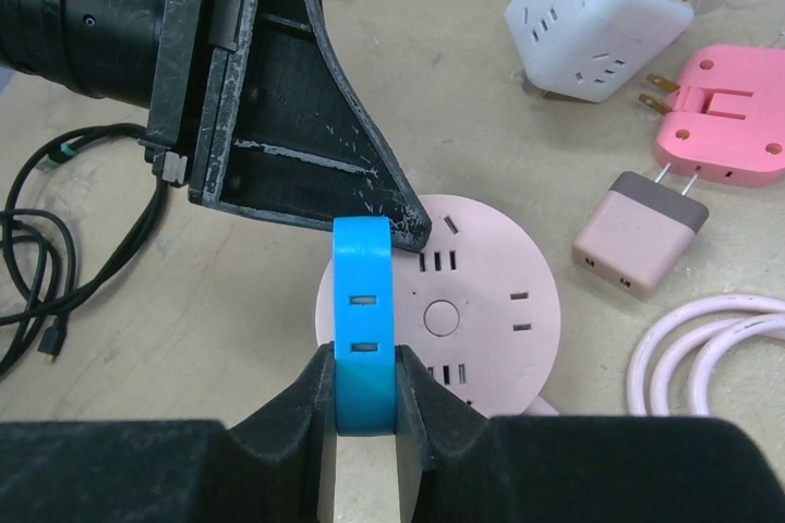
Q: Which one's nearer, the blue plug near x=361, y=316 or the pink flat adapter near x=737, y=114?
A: blue plug
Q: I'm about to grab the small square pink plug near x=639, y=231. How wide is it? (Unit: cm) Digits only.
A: 3.9
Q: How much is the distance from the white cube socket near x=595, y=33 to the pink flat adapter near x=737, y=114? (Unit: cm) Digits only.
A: 7.9
